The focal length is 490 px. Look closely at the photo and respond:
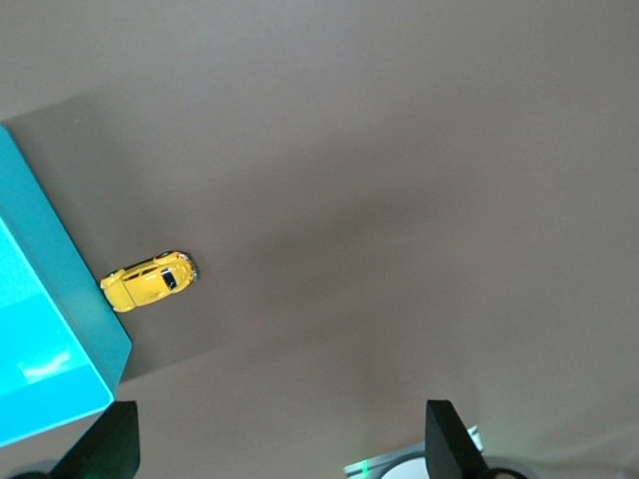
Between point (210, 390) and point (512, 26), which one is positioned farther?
point (210, 390)

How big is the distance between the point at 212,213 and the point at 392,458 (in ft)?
1.425

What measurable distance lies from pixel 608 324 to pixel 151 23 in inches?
25.99

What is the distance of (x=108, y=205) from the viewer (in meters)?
0.544

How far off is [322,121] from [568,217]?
31.9cm

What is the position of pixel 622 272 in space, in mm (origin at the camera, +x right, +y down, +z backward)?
(382, 42, -616)

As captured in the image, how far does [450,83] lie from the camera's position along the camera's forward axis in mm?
519

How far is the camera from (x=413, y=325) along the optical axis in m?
0.624

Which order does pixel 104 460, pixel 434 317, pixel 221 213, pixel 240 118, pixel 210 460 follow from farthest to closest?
pixel 210 460 > pixel 434 317 > pixel 221 213 > pixel 240 118 > pixel 104 460

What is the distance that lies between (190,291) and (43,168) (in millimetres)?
213

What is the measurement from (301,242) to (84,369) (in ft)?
1.035

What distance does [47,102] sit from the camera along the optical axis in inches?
19.68

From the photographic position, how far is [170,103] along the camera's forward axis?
508 mm

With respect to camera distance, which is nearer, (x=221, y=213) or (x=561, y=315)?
(x=221, y=213)

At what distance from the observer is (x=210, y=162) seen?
0.534m

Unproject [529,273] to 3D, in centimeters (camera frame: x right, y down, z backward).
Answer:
(26.1, 4.3, -60.8)

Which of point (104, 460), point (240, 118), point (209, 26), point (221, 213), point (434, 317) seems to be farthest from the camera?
point (434, 317)

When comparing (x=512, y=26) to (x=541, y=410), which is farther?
(x=541, y=410)

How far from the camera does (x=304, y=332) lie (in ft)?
2.028

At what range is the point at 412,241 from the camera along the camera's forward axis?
0.582 meters

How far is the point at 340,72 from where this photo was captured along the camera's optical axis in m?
0.508

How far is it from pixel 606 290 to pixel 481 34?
0.363m

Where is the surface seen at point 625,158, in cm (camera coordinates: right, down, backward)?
(35.6, -9.4, -56.2)
